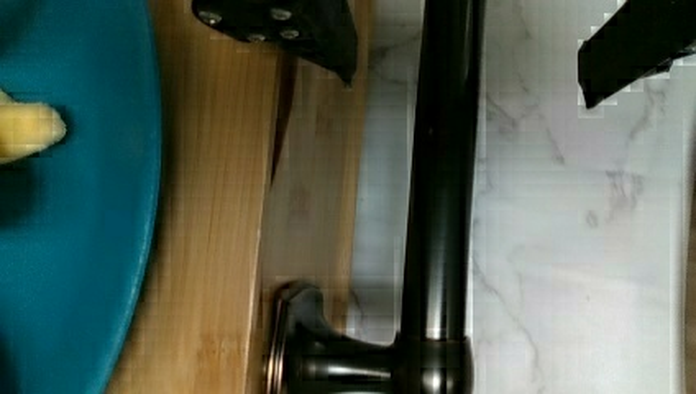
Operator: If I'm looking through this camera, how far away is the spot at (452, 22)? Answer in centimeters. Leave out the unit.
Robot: 17.7
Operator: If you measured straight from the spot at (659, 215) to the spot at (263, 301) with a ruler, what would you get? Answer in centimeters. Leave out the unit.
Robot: 19.3
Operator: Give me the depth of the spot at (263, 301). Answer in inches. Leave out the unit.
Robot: 5.8
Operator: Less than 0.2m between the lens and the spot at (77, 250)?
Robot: Yes.
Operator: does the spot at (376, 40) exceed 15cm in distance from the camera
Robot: Yes.
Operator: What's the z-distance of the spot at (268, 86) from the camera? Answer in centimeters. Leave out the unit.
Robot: 14.1
